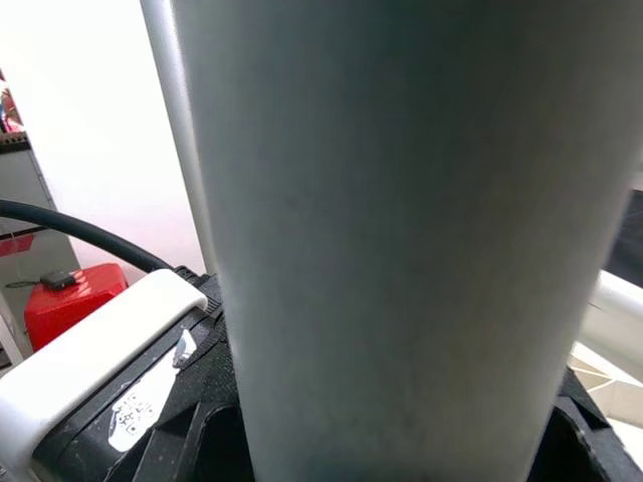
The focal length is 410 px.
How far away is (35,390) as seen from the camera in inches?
3.09

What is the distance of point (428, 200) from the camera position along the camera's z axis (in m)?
0.039

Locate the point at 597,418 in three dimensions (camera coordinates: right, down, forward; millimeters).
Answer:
(44, 29, 64)

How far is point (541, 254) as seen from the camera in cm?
4.3

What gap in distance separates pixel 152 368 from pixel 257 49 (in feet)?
0.223

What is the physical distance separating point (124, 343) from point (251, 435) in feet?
0.132

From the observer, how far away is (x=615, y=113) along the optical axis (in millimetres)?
38

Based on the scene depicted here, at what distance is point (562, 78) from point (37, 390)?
0.323 ft

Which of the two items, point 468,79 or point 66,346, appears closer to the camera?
point 468,79

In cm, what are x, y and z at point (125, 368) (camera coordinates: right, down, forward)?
(-4.1, 2.7, 8.3)

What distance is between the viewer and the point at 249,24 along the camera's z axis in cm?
3.7

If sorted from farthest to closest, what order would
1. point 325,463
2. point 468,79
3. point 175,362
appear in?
point 175,362, point 325,463, point 468,79

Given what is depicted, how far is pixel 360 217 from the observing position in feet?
0.134

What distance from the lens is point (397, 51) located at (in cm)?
3.5

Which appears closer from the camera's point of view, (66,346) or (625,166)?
(625,166)

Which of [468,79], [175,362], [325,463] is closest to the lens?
[468,79]

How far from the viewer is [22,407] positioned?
0.259 feet

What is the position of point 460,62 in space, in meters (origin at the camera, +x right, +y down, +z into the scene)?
(0.012, -0.015, 0.034)

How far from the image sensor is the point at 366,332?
4.6 cm

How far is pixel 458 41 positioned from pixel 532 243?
22 millimetres

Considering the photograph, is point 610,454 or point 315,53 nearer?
point 315,53

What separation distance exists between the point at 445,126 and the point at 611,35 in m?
0.017
